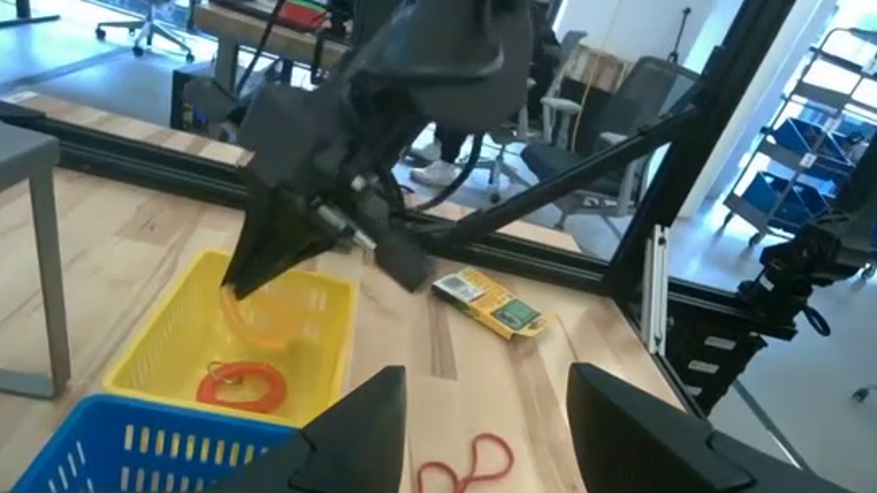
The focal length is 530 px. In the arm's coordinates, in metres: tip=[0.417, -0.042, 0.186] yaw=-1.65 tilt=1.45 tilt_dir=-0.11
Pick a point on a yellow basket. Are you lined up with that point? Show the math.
Yellow basket: pixel (304, 306)
Spot straight below the gripper: below the picture
Offset right in the picture ≈ -0.081 m
Offset up in the picture ≈ 0.258 m
Picture right, in the arm's axes = (cos(yaw), sin(yaw)) = (cos(-1.65), sin(-1.65)) = (-0.079, -0.997)
Picture up, in the arm's axes = (-sin(yaw), cos(yaw)) = (0.997, -0.079)
Move = offset right × picture right + offset up × picture up = -0.081 × (-0.079, -0.997) + 0.258 × (0.997, -0.079) = (0.264, 0.060) m
Goal = tip + move = (0.417, -0.042) + (0.264, 0.060) = (0.681, 0.018) m
Distance to move = √(0.264² + 0.060²) = 0.271 m
Lined up (within 0.02 m)? 0.271 ≥ 0.02, so no
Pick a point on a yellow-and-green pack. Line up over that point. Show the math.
Yellow-and-green pack: pixel (465, 288)
Spot straight below the gripper: below the picture
Offset right in the picture ≈ 0.056 m
Offset up in the picture ≈ 0.399 m
Picture right, in the arm's axes = (cos(yaw), sin(yaw)) = (cos(-1.65), sin(-1.65)) = (-0.079, -0.997)
Picture up, in the arm's axes = (-sin(yaw), cos(yaw)) = (0.997, -0.079)
Move = offset right × picture right + offset up × picture up = 0.056 × (-0.079, -0.997) + 0.399 × (0.997, -0.079) = (0.393, -0.087) m
Goal = tip + move = (0.417, -0.042) + (0.393, -0.087) = (0.810, -0.129) m
Distance to move = √(0.393² + (-0.087)²) = 0.403 m
Lined up already (within 0.02 m)? 0.403 ≥ 0.02, so no
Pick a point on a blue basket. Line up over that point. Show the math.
Blue basket: pixel (131, 445)
Spot straight below the gripper: below the picture
Offset right in the picture ≈ -0.125 m
Offset up in the picture ≈ 0.101 m
Picture right, in the arm's axes = (cos(yaw), sin(yaw)) = (cos(-1.65), sin(-1.65)) = (-0.079, -0.997)
Picture up, in the arm's axes = (-sin(yaw), cos(yaw)) = (0.997, -0.079)
Move = offset right × picture right + offset up × picture up = -0.125 × (-0.079, -0.997) + 0.101 × (0.997, -0.079) = (0.111, 0.117) m
Goal = tip + move = (0.417, -0.042) + (0.111, 0.117) = (0.528, 0.075) m
Distance to move = √(0.111² + 0.117²) = 0.161 m
Lined up already (within 0.02 m)? 0.161 ≥ 0.02, so no
